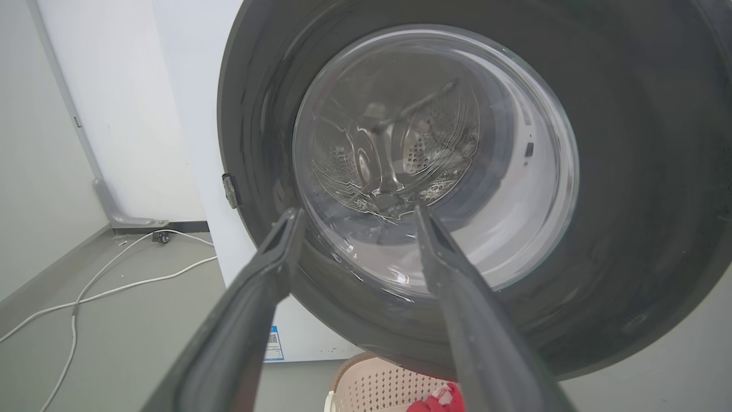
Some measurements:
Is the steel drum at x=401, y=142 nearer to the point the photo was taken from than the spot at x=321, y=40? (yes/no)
No.
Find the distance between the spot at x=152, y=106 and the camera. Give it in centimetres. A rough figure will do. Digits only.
91
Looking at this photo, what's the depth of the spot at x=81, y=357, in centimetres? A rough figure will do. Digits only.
65
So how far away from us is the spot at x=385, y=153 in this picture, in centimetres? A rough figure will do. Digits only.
45
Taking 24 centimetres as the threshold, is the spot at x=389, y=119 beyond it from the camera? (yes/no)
Yes.
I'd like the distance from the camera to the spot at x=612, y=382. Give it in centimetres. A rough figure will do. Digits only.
57
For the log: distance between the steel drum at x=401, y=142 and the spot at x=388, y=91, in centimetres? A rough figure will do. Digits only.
8
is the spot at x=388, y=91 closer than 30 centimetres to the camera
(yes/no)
No.
